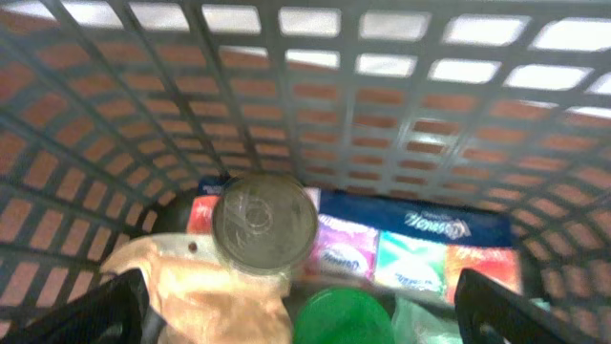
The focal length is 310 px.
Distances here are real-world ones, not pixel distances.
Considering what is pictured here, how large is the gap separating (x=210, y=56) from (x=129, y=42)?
1.76 inches

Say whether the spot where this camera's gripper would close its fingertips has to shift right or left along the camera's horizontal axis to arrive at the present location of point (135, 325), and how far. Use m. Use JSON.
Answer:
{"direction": "left", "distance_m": 0.048}

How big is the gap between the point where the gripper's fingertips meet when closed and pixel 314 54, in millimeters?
107

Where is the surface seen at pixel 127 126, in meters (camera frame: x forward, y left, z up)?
(0.227, 0.129, 0.033)

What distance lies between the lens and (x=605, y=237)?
19.9cm

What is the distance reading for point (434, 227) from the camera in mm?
241

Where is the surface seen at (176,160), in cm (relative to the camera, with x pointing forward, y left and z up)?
(27.2, 11.1, 1.0)

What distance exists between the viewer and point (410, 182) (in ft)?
0.782

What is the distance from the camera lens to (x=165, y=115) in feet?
0.717

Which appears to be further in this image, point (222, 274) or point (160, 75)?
point (222, 274)

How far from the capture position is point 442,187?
0.781 ft

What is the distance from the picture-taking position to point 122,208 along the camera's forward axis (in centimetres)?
26.8

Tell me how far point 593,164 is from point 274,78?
19.2 cm

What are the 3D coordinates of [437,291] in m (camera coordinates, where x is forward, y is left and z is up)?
(0.225, -0.099, -0.088)

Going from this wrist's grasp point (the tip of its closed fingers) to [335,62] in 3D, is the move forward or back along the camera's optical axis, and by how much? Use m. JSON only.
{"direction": "forward", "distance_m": 0.058}

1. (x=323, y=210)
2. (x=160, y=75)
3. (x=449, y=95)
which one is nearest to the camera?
(x=449, y=95)

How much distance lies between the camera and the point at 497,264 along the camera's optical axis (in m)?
0.227

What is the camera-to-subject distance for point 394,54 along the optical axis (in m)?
0.143

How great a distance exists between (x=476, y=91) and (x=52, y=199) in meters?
0.269

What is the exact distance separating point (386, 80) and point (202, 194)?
18.8 centimetres

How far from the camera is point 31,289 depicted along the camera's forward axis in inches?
8.00

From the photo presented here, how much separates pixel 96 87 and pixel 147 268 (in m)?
0.136

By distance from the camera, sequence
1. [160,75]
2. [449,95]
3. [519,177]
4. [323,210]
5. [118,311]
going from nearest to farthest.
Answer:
[118,311] → [449,95] → [160,75] → [519,177] → [323,210]

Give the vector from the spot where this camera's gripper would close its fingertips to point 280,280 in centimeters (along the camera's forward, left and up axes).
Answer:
(14.5, 1.7, -5.0)

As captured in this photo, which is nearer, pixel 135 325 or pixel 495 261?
pixel 135 325

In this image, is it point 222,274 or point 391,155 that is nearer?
point 391,155

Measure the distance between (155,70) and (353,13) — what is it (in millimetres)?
120
